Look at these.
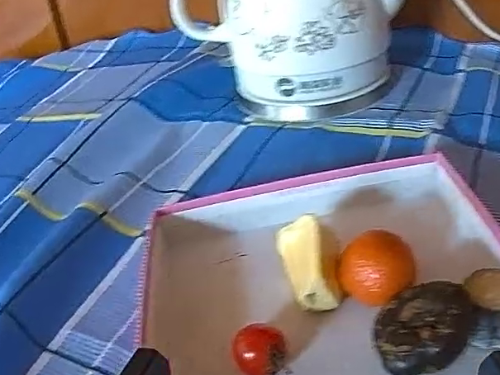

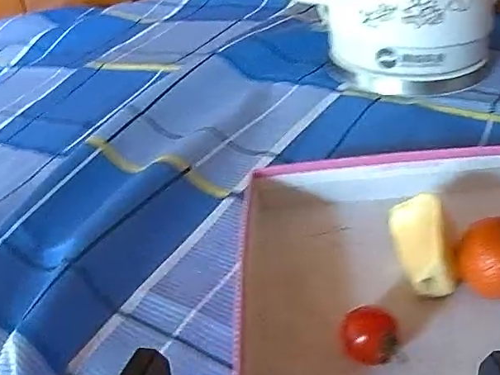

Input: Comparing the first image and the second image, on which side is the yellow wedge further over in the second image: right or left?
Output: right
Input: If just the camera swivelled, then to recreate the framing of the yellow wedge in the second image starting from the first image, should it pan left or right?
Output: left
